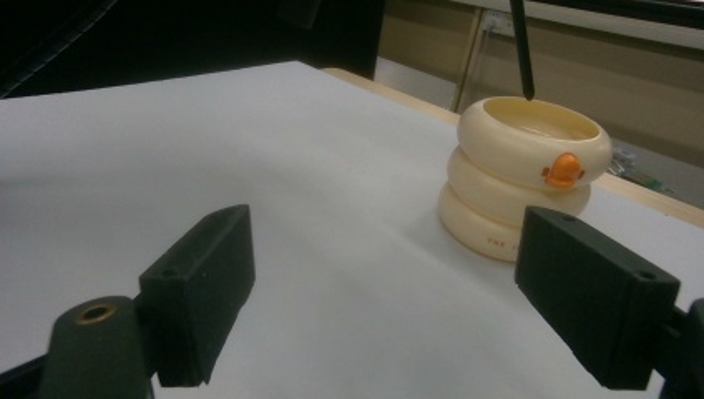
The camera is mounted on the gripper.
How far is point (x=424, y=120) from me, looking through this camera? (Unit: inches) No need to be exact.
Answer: 20 in
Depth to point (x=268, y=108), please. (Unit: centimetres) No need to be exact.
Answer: 48 cm
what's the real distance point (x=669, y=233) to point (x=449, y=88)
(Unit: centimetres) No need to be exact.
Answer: 160 cm
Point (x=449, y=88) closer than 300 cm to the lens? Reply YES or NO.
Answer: YES
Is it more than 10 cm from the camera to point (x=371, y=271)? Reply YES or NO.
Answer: YES
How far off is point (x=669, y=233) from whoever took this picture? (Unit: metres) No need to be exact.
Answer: 0.32 m
